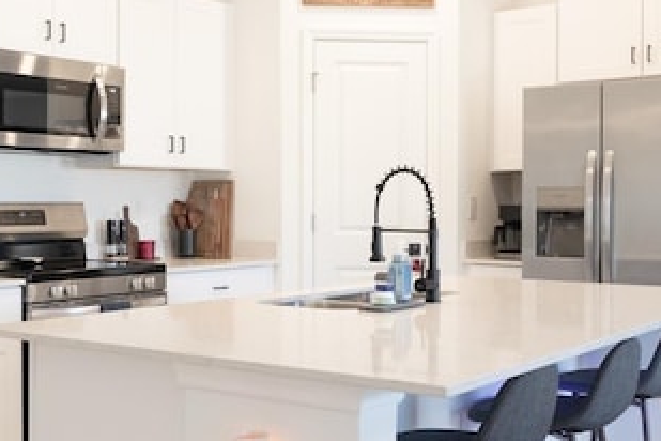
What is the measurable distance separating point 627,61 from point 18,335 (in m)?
3.60

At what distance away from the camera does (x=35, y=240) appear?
446 cm

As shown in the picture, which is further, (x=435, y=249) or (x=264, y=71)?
(x=264, y=71)

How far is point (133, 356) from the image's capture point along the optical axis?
203 centimetres

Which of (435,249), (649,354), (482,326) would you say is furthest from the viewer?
(649,354)

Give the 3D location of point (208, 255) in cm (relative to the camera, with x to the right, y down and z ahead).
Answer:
(-68, 20, 529)

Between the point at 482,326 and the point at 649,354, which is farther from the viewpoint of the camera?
the point at 649,354

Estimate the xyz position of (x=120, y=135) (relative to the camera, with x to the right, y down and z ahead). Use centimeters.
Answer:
(-101, -41, 458)

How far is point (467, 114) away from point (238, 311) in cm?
294

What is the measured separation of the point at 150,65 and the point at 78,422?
2.89 meters

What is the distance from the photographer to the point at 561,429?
8.28 ft

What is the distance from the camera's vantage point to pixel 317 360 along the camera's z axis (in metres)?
1.80

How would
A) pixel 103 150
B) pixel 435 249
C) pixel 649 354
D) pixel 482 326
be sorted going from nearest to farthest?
1. pixel 482 326
2. pixel 435 249
3. pixel 649 354
4. pixel 103 150

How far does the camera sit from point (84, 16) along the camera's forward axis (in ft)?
14.6

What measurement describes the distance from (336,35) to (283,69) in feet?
1.13

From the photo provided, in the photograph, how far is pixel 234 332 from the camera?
2182 mm

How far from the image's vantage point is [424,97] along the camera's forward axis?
519cm

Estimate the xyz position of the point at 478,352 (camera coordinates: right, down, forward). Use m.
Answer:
(0.30, 0.27, 1.95)

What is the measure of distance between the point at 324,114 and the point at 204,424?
336 centimetres

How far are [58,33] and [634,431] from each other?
116 inches

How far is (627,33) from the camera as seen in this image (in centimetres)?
485

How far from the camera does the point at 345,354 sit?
6.19 ft

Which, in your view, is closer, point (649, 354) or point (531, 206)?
point (649, 354)
